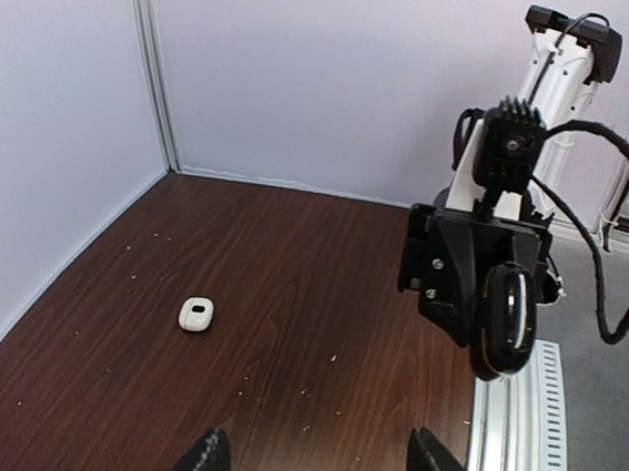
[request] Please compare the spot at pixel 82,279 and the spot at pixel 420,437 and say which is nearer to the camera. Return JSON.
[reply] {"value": "spot at pixel 420,437"}
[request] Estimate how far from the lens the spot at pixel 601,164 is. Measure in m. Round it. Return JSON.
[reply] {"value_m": 0.57}
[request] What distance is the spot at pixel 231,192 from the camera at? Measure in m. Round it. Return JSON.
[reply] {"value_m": 0.77}
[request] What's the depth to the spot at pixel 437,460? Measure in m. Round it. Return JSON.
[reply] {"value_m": 0.07}
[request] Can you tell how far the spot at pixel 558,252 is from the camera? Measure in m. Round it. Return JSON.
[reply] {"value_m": 0.60}
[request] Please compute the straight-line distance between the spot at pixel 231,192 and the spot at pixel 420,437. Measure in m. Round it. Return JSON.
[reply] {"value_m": 0.73}
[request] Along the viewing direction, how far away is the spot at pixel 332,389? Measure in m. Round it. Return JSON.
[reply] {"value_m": 0.42}
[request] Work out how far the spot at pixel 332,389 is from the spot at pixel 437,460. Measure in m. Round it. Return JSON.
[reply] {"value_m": 0.37}
